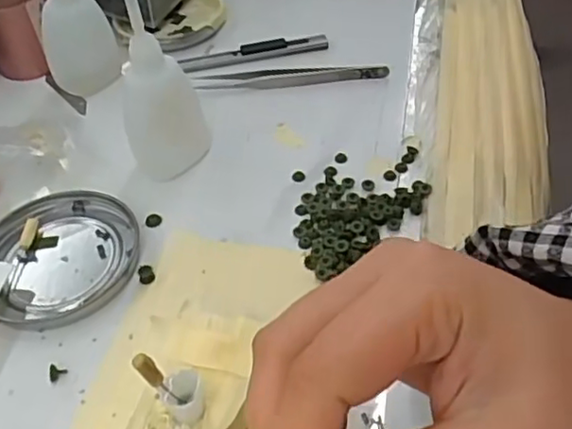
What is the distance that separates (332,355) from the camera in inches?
6.21

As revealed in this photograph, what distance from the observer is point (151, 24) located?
0.455 metres

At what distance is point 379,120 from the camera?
38.4cm

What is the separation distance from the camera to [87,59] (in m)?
0.406

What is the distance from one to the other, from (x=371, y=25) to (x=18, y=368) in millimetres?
328

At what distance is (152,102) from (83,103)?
100 millimetres

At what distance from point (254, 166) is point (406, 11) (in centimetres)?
19.8

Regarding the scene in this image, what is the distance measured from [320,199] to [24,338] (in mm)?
156

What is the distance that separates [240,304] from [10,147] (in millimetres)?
160

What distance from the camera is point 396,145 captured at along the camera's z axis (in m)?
0.367

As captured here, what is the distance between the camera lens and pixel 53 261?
329 millimetres

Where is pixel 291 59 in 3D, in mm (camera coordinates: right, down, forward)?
(5, -107, 421)

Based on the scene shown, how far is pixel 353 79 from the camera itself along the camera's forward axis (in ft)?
1.349

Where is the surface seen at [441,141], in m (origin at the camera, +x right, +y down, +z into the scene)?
(0.092, -0.044, 0.360)

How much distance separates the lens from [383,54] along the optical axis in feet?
1.414

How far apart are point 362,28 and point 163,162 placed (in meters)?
0.197

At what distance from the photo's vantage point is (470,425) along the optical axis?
0.165m

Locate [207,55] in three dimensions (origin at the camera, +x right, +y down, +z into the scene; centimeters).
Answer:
(-5.3, -11.3, 43.7)
